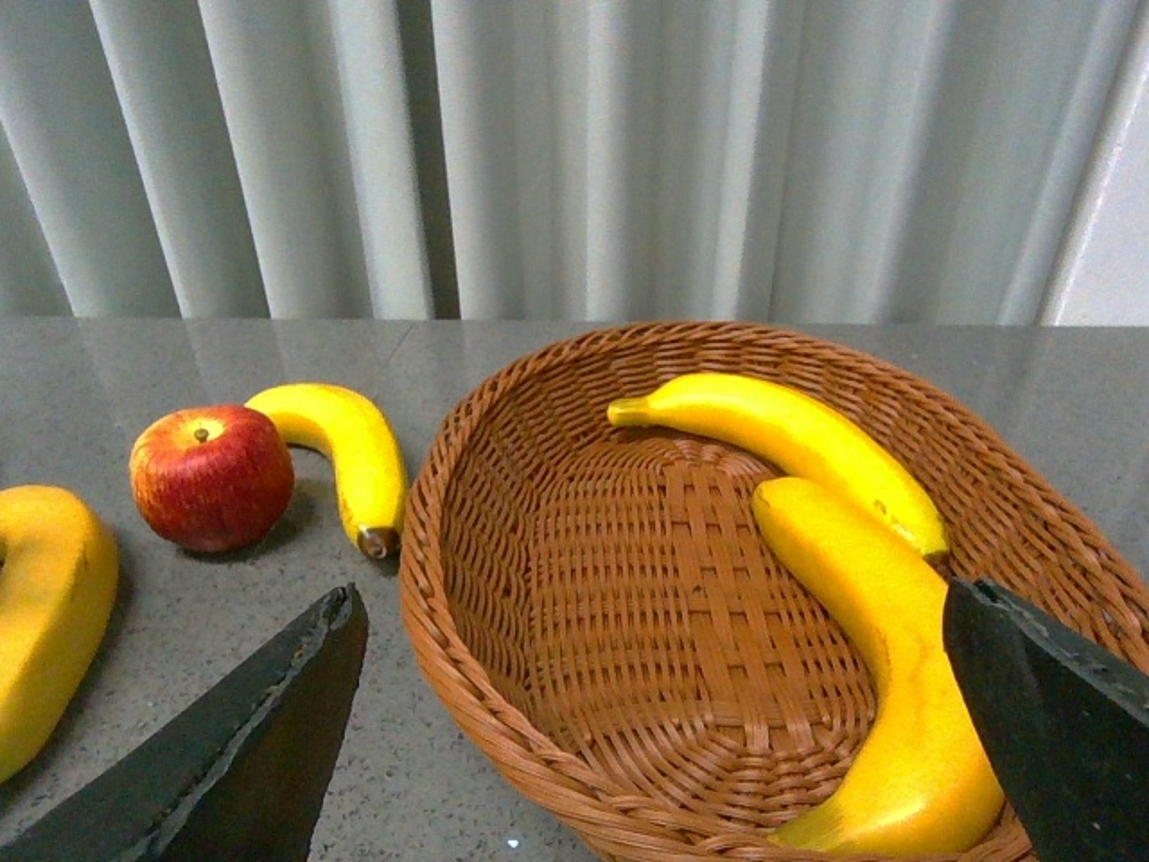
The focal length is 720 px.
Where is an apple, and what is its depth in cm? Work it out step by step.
Pixel: (209, 467)
Edges: (200, 408), (224, 550)
Apparent size = √((224 - 200)² + (550 - 408)²) = 144 px
Physical size ≈ 7.1 cm
Distance = focal length · physical size / apparent size = 720 · 7.1 / 144 = 35.5 cm
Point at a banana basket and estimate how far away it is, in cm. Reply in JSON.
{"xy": [607, 627], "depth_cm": 29.5}
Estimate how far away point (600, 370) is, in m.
0.424
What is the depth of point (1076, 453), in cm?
43.6
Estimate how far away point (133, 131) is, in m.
0.564
